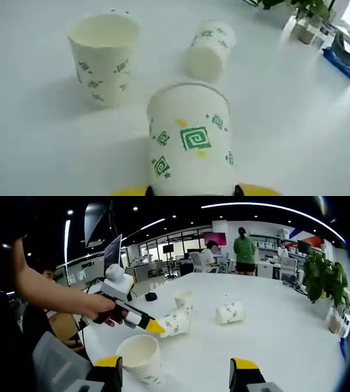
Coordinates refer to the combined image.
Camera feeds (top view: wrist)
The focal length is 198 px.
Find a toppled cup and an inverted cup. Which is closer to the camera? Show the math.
Toppled cup: at (210, 49), depth ≈ 25.6 cm
Inverted cup: at (189, 148), depth ≈ 11.0 cm
Depths: 11.0 < 25.6
Closer to the camera: inverted cup
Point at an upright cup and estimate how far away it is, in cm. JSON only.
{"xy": [104, 57], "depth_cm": 15.2}
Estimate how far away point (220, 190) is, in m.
0.10
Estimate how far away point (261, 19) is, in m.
0.69
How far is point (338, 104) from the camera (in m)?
0.37
